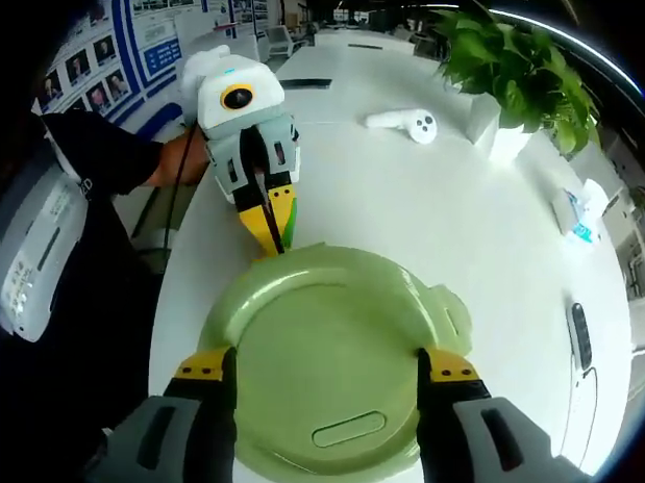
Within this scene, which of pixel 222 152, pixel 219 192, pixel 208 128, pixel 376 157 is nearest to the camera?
pixel 208 128

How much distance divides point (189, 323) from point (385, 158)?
1.126ft

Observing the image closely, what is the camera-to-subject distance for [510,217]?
0.257m

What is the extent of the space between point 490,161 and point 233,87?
457 mm

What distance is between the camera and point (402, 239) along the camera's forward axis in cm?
23.8

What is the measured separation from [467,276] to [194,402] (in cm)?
26.6

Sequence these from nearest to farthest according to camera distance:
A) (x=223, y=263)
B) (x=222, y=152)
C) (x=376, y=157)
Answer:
(x=222, y=152), (x=223, y=263), (x=376, y=157)

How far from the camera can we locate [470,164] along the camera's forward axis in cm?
31.9

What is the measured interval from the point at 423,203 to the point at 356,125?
0.209m

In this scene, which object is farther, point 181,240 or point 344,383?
point 181,240

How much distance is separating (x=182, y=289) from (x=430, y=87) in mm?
844

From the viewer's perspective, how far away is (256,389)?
105 mm

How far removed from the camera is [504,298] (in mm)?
193

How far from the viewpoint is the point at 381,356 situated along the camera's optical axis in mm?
115

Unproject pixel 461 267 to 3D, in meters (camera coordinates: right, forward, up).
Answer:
(0.160, 0.218, -0.028)

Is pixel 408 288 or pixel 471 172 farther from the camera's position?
pixel 471 172

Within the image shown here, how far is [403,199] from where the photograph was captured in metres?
0.270

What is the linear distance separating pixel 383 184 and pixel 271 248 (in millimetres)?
184

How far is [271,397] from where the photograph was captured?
10.3 centimetres

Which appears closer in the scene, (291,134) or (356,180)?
(291,134)

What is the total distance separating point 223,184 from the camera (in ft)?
0.579

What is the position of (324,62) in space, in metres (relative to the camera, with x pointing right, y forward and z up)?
(0.002, 0.669, 0.719)

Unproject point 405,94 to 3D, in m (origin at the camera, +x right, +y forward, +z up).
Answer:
(0.226, 0.480, 0.413)
